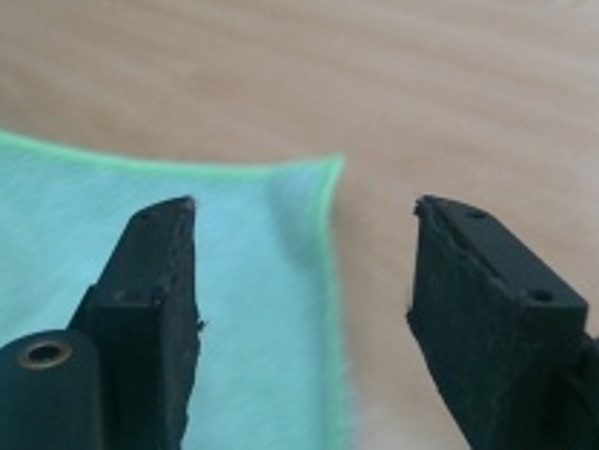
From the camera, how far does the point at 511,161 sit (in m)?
0.279

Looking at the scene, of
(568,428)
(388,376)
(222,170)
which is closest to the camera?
(568,428)

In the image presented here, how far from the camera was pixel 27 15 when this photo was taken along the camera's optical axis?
0.373m

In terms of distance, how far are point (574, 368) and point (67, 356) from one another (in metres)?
0.057

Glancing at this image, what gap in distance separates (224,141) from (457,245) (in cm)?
21.4

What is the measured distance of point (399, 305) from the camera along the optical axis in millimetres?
229

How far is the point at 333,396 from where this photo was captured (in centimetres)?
20.5

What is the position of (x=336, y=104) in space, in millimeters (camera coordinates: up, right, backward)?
(59, 18, -308)

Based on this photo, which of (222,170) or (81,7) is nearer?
(222,170)

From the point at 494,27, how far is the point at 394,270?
187mm

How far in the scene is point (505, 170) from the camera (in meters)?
0.276

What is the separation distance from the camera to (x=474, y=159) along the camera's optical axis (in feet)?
0.921

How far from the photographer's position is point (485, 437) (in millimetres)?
79

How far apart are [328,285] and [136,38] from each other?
20.5 cm

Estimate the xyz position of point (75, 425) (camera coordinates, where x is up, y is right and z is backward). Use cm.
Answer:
(-1.8, -2.1, -5.6)

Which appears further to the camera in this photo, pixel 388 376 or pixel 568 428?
pixel 388 376

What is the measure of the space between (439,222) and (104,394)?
5.4cm

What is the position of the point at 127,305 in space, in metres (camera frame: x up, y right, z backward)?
(-0.009, -0.020, -0.070)

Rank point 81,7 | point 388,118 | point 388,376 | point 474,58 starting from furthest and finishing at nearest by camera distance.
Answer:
point 81,7, point 474,58, point 388,118, point 388,376

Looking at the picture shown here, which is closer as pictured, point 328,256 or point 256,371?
point 256,371

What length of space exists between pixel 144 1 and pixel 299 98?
143 millimetres

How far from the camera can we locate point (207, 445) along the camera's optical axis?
0.194 m

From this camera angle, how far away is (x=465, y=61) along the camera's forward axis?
1.087 ft
